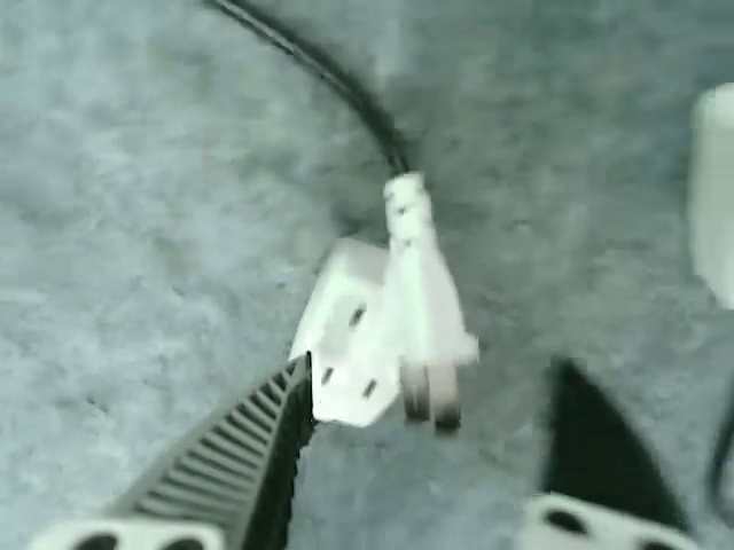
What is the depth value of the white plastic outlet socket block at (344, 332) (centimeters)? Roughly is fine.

Measured from the camera, the white plastic outlet socket block at (344, 332) is 13 cm away.

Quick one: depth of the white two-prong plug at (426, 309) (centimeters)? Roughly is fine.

The white two-prong plug at (426, 309) is at a depth of 10 cm.

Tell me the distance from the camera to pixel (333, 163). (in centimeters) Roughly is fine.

The picture puts pixel (333, 163) at a depth of 12 cm.

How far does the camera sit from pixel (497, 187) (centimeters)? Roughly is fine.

From the viewpoint of this photo, pixel (497, 187) is 12 cm away.

